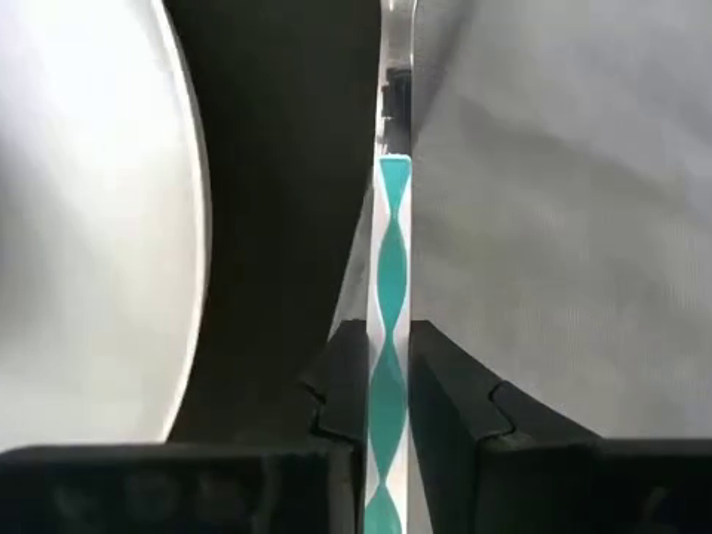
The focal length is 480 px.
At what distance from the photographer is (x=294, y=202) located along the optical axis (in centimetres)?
12.7

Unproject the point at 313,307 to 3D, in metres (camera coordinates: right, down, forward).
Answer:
(-0.012, 0.011, 0.132)

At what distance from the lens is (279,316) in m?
0.135

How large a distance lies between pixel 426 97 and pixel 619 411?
0.090 meters

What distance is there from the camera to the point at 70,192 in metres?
0.136

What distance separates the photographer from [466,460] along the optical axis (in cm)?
6.6

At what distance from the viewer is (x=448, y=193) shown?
11.5 cm

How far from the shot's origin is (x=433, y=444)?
81mm

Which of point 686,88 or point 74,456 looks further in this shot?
point 686,88

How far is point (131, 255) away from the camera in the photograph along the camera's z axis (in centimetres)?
13.4

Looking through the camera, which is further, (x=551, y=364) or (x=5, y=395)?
(x=5, y=395)

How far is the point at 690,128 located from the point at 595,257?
33mm

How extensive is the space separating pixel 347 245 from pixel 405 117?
0.036 m

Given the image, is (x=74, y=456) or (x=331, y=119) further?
(x=331, y=119)

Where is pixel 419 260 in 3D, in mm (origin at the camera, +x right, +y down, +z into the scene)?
(16, -2, 122)

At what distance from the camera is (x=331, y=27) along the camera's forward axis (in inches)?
4.65

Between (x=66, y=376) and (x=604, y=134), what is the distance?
167 millimetres

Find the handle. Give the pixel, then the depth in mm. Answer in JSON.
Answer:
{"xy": [390, 281], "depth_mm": 103}
